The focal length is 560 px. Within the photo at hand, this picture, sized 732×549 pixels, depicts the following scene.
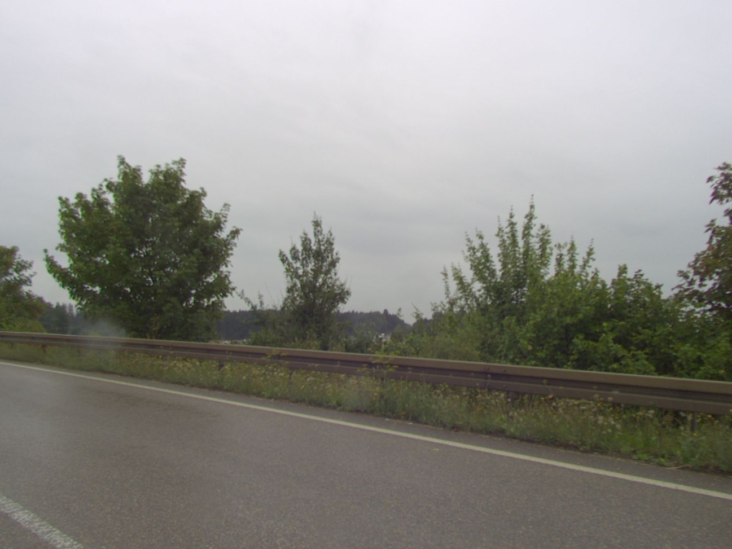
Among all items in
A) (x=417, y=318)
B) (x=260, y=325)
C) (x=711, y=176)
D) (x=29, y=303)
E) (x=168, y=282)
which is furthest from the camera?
(x=29, y=303)

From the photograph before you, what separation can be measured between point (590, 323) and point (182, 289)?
40.2 ft

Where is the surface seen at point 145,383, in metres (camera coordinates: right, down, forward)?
(-4.11, 1.97, 10.40)

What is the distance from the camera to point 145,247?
1855 cm

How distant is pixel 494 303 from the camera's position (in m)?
12.9

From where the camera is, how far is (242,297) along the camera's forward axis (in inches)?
725

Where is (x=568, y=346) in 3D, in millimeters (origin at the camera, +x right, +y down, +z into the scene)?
(3320, 1157, 9257)

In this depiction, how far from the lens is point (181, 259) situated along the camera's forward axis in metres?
17.2

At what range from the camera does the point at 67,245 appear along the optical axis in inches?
743

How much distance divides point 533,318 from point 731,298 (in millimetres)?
3195

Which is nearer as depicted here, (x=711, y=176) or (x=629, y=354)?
(x=629, y=354)

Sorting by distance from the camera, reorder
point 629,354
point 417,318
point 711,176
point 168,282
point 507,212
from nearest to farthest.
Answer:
point 629,354 → point 711,176 → point 507,212 → point 417,318 → point 168,282

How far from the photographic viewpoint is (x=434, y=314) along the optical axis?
15.0 metres

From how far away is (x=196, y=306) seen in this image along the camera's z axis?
19.1 metres

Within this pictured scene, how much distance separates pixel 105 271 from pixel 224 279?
13.8 feet

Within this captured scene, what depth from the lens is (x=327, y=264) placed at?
1704 cm

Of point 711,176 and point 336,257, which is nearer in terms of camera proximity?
point 711,176

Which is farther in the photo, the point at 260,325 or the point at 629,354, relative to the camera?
the point at 260,325

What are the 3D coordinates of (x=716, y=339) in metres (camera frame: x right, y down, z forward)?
(4.90, 0.88, 7.89)

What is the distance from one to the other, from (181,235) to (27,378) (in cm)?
803

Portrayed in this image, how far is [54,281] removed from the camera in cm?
1853

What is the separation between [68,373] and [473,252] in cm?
903

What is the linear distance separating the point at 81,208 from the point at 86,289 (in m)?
2.57
